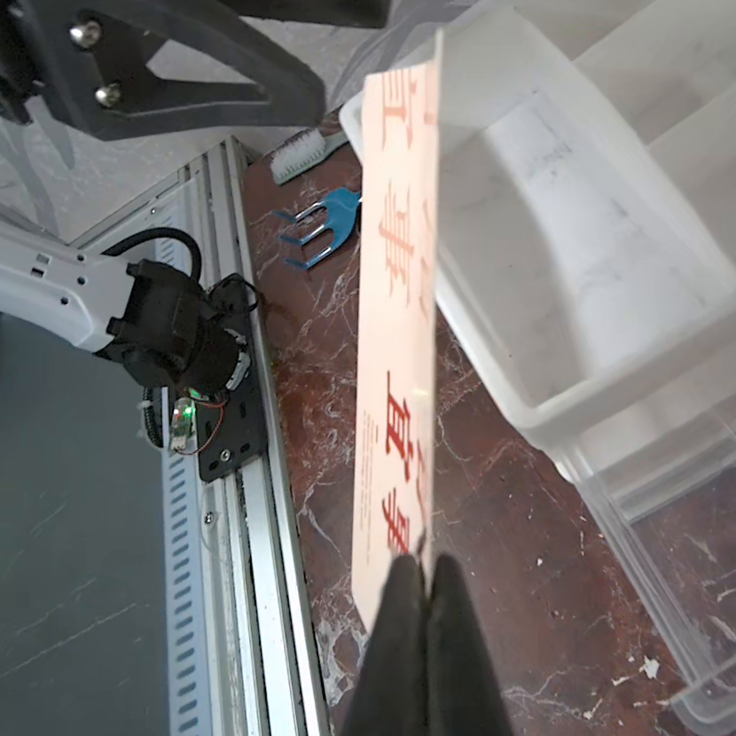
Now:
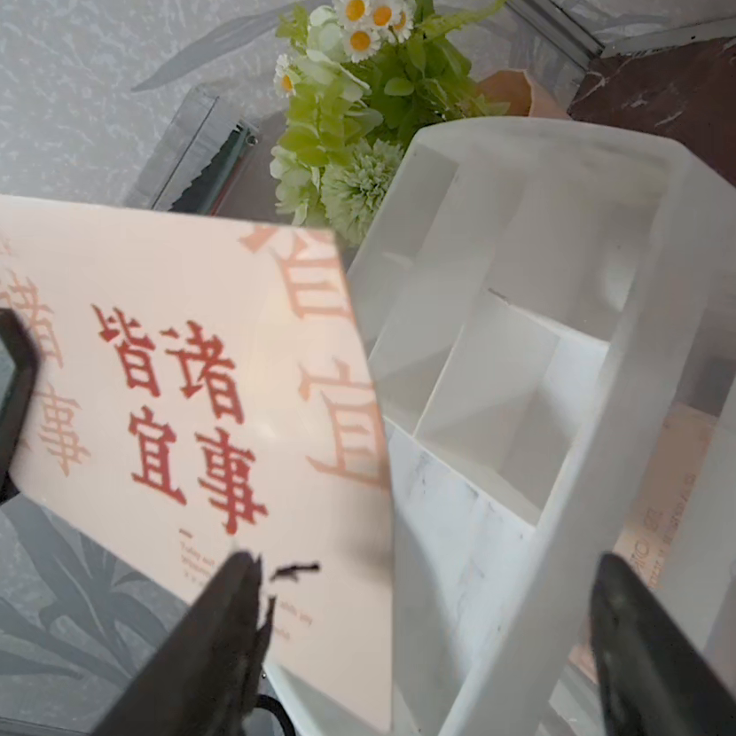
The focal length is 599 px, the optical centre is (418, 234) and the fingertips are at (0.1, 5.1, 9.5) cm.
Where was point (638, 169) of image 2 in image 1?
out of view
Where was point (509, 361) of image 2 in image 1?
out of view
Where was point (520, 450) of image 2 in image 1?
[699, 201]
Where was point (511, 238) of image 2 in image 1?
out of view
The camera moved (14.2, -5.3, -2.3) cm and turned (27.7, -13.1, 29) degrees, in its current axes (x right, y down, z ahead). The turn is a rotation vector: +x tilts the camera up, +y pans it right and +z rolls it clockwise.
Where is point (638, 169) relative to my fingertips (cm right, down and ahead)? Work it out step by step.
Same point in image 1: out of view, so can't triangulate
Estimated depth ≈ 22.4 cm
Right of the camera = (x − centre x) × depth / focal length = (638 − 418) × 22.4 / 599 = 8.2 cm
Down from the camera = (y − centre y) × depth / focal length = (169 − 234) × 22.4 / 599 = -2.4 cm
From the fingertips = (right, down, depth) − fingertips = (8.2, -2.4, 22.4) − (0.1, 5.1, 9.5) = (8.1, -7.5, 12.9) cm
Between the fingers? no
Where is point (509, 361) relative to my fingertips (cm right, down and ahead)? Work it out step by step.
Same point in image 1: out of view, so can't triangulate
Estimated depth ≈ 24.4 cm
Right of the camera ≈ 3.7 cm
Down from the camera ≈ 4.8 cm
From the fingertips = (right, down, depth) − fingertips = (3.7, 4.8, 24.4) − (0.1, 5.1, 9.5) = (3.6, -0.3, 14.9) cm
Between the fingers? no
